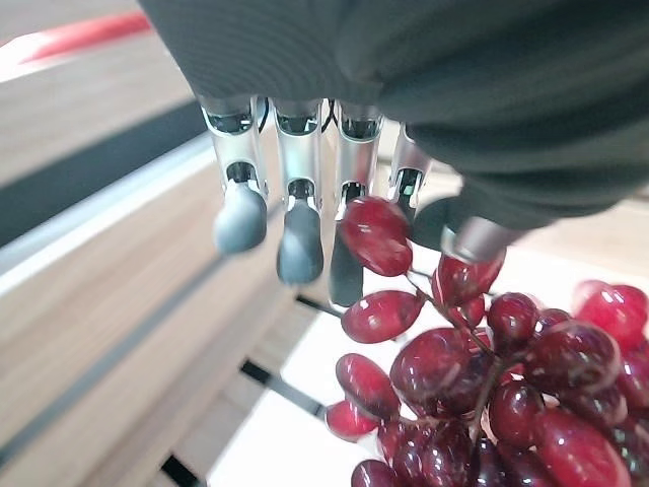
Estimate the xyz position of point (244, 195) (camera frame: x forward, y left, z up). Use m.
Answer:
(0.108, 0.029, 0.023)

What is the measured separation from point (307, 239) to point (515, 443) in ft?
0.336

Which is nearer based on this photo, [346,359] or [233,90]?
[233,90]

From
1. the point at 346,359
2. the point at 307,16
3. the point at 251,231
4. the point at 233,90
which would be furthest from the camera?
the point at 346,359

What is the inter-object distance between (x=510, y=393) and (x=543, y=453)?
0.064 feet

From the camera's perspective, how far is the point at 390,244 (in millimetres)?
104

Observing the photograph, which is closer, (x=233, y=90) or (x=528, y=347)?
(x=233, y=90)

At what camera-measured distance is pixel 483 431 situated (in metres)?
0.118

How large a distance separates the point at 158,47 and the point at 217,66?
0.729 ft

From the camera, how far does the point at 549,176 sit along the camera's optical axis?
60mm

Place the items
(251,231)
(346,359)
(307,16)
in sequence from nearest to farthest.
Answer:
(307,16), (251,231), (346,359)

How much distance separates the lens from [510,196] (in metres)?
0.068

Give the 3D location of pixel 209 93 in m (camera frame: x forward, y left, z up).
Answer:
(0.080, 0.030, 0.043)

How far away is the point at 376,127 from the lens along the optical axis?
12.1cm

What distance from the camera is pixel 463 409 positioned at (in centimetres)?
11.9

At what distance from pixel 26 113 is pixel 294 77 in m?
0.204

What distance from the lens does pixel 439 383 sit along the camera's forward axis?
0.373ft

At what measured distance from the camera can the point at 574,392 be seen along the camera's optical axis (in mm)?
108

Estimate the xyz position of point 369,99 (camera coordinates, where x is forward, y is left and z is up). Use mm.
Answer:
(71, -9, 37)

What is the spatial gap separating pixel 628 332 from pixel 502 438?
2.58 inches

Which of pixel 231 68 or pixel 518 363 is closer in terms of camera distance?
pixel 231 68

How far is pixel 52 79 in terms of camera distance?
187 mm
